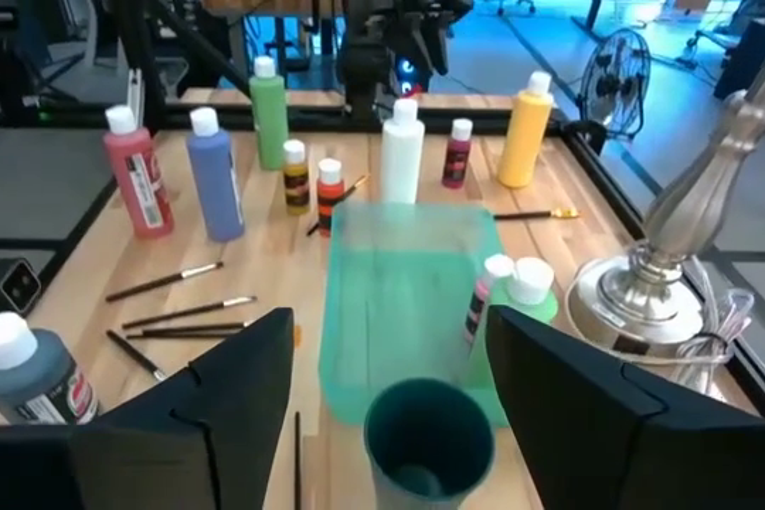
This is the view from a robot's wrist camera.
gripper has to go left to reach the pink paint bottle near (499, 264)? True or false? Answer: False
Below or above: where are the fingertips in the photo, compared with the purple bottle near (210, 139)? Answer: In the photo, the fingertips are below the purple bottle near (210, 139).
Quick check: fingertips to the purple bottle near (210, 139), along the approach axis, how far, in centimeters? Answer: Looks like 41.4 centimeters.
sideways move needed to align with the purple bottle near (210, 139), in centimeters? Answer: It's 17.2 centimeters to the left.
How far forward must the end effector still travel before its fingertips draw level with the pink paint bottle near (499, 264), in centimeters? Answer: The pink paint bottle near (499, 264) is 29.0 centimeters ahead.
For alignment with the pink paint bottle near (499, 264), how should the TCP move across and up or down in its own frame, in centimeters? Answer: To center the pink paint bottle near (499, 264) on the tool axis, the gripper moves 11.8 centimeters to the right and 10.1 centimeters down.
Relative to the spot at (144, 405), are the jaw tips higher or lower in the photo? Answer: The jaw tips are higher in the photo.
